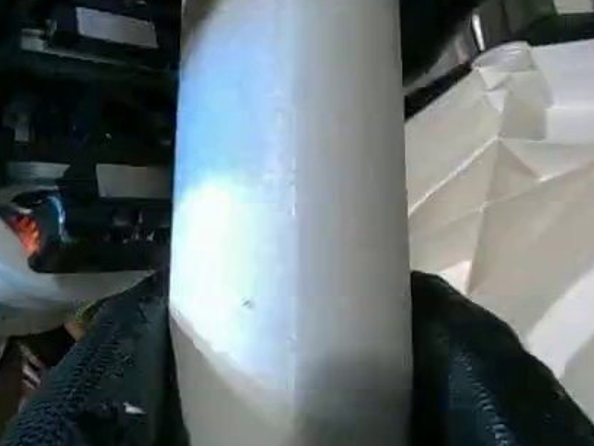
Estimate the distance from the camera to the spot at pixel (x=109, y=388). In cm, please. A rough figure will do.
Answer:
7
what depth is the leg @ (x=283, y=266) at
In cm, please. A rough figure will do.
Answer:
8
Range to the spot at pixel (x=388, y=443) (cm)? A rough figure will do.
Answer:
8
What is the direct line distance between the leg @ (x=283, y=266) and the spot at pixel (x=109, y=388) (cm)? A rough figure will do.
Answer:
3
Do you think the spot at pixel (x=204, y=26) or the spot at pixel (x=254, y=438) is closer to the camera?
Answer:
spot at pixel (x=254, y=438)
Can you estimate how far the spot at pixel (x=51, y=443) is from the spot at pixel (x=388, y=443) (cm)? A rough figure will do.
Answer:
4
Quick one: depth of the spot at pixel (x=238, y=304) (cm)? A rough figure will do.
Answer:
8
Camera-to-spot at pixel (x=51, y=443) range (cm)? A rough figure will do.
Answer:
6
